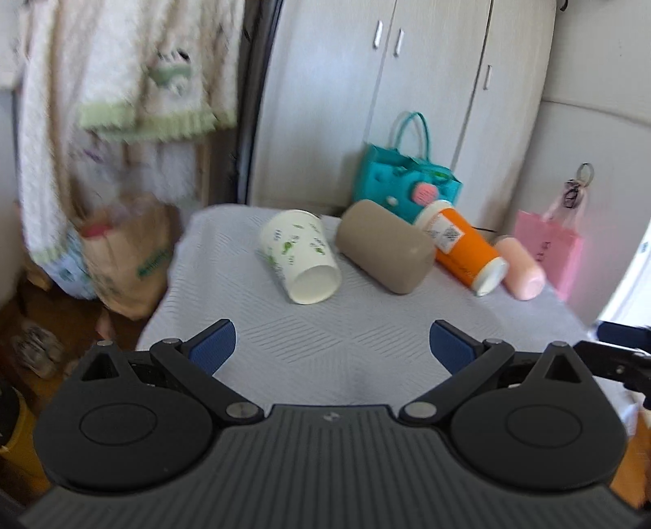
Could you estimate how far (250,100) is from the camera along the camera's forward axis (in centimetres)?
93.1

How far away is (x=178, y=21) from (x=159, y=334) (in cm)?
58.8

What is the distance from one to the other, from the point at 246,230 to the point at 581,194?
3.296 ft

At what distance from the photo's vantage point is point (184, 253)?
0.290 meters

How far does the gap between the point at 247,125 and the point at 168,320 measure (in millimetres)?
902

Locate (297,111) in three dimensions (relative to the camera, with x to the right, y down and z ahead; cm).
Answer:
(-9.4, -42.0, 84.9)

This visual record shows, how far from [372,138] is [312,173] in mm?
227

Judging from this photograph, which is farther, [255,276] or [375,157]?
[375,157]

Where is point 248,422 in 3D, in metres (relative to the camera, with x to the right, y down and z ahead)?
(-0.017, 0.037, 0.057)

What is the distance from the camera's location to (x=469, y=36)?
2.501 feet

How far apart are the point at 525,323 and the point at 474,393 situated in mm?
363

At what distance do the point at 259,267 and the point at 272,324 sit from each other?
8.5 centimetres

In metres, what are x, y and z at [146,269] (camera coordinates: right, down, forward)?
(-0.578, 0.061, 0.839)

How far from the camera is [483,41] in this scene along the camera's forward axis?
0.773 metres

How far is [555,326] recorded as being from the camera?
0.346 m

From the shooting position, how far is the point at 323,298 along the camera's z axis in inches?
11.78

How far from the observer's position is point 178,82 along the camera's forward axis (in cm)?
49.1

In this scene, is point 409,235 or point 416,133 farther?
point 416,133

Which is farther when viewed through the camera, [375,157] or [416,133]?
[416,133]

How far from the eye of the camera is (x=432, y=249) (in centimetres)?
32.1

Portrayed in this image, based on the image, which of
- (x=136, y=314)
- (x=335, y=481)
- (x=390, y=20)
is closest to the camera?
(x=335, y=481)

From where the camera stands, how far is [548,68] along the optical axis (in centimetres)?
84.3

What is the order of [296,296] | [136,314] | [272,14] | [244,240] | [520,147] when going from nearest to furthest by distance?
1. [296,296]
2. [244,240]
3. [272,14]
4. [136,314]
5. [520,147]
